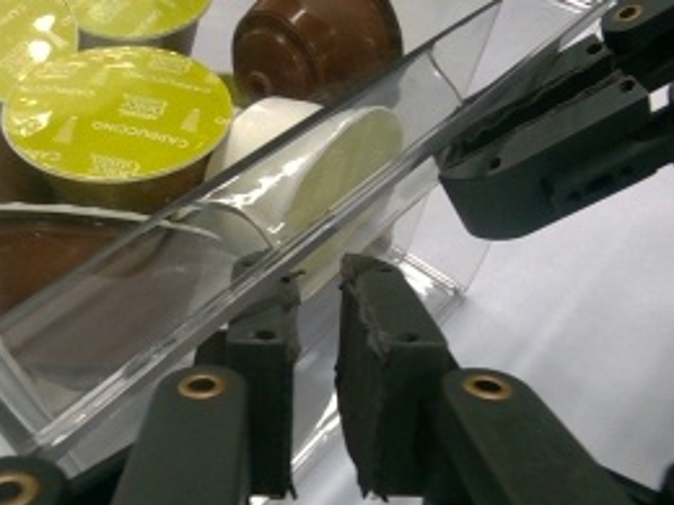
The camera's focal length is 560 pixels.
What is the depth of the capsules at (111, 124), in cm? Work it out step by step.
Physical size ≈ 4.8 cm
Edges: (3, 109), (221, 141)
Size in pixels = √((221 − 3)² + (141 − 109)²) = 220 px
Distance from the camera = focal length × physical size / size in pixels = 560 × 4.8 / 220 = 12.2 cm
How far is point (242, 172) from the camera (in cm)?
9.5
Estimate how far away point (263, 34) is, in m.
0.158
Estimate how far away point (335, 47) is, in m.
0.156
